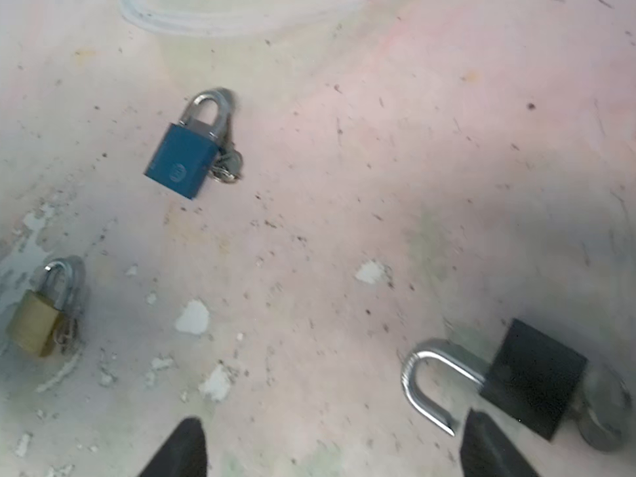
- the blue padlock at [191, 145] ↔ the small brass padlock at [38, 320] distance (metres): 0.137
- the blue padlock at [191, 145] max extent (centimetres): 6.7
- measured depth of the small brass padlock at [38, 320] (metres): 0.268
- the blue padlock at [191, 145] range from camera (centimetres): 26.0
